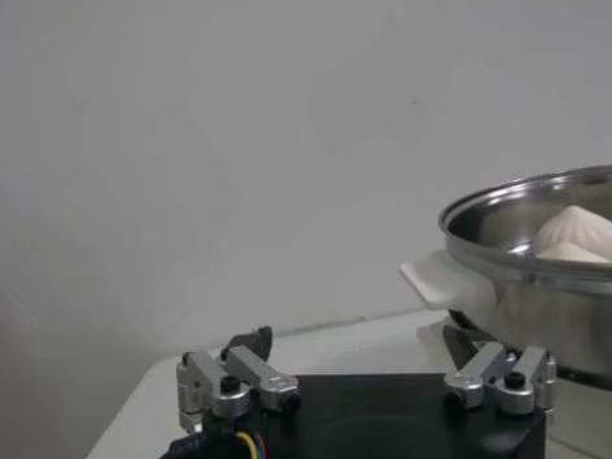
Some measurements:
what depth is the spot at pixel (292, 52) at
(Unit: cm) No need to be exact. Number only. 61
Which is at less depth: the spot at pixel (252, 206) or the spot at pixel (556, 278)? spot at pixel (556, 278)
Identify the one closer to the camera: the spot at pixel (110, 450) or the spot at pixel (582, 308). spot at pixel (582, 308)
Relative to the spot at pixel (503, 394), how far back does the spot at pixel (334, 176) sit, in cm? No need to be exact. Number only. 50
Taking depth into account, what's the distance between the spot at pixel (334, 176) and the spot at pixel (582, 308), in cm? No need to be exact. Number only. 46
